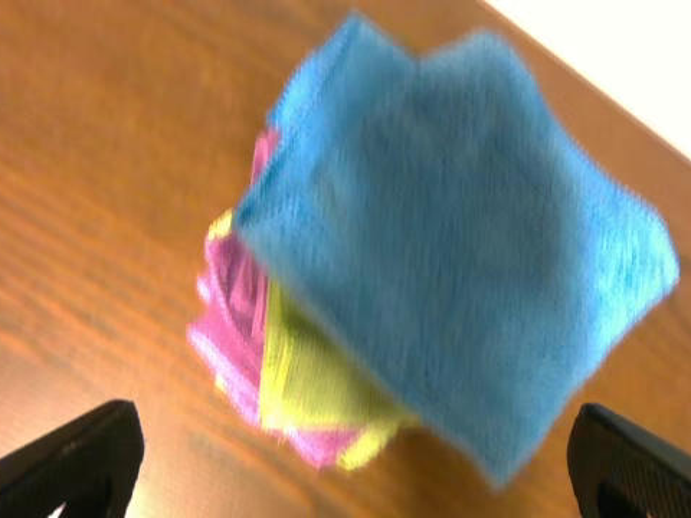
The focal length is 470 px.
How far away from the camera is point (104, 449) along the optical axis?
3.27 inches

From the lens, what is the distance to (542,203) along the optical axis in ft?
0.60

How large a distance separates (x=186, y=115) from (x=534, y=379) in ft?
0.74

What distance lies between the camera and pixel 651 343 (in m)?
0.33

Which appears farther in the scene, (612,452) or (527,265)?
(527,265)

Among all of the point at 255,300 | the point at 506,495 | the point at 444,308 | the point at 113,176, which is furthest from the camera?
the point at 506,495

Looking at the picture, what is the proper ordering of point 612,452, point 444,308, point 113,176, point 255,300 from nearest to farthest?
1. point 612,452
2. point 444,308
3. point 255,300
4. point 113,176

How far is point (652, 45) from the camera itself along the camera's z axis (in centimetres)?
33.2

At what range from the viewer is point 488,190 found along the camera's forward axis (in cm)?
18.2

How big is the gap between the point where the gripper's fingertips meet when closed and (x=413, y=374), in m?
0.08

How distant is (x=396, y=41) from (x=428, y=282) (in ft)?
0.67

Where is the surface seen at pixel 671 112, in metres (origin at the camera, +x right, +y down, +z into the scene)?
(0.252, -0.113, 0.355)

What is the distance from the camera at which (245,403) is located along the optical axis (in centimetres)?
22.4

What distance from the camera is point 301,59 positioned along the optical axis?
29.0 centimetres

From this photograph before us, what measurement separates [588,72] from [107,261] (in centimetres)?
35.3

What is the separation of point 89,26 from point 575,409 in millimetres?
372

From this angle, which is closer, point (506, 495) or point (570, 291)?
point (570, 291)

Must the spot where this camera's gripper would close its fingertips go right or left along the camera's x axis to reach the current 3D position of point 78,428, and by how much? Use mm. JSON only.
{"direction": "left", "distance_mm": 45}

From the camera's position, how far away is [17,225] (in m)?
0.24

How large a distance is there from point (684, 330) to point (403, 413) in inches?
10.28

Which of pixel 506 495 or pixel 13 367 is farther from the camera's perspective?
pixel 506 495

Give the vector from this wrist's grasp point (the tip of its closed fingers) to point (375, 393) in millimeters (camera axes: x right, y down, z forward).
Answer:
(12, 21, 95)

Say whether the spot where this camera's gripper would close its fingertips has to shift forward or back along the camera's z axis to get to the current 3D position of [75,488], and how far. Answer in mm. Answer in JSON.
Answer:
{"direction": "back", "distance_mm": 19}

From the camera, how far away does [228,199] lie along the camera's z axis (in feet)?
0.87

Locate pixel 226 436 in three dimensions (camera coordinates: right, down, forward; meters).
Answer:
(-0.063, 0.094, 0.246)

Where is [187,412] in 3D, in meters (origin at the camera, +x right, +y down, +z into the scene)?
(-0.082, 0.080, 0.243)

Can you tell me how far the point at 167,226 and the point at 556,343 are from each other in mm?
199
